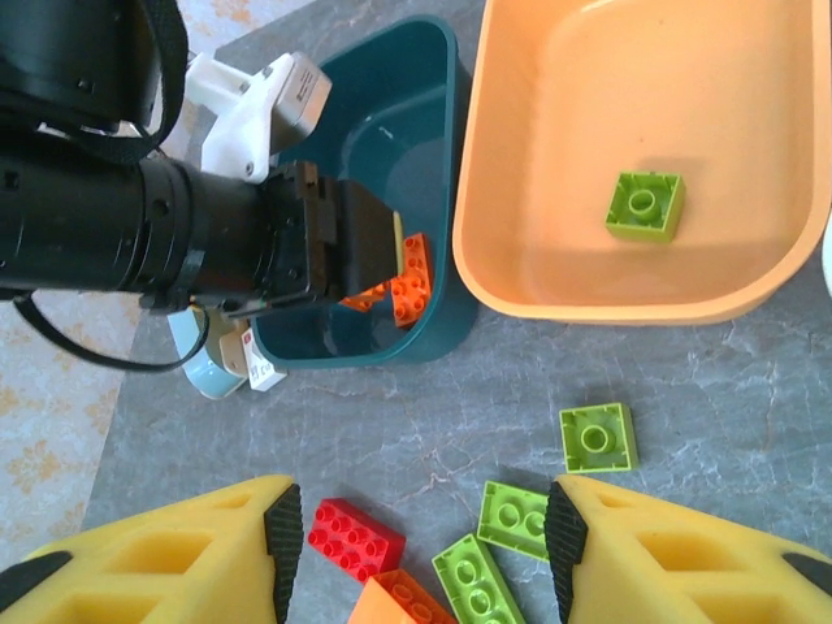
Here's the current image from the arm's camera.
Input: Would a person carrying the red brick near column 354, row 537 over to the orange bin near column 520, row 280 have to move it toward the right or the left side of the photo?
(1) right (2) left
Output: (1)
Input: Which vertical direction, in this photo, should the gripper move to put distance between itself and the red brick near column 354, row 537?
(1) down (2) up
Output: (2)
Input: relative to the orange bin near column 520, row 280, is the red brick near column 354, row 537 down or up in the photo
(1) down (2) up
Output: (1)
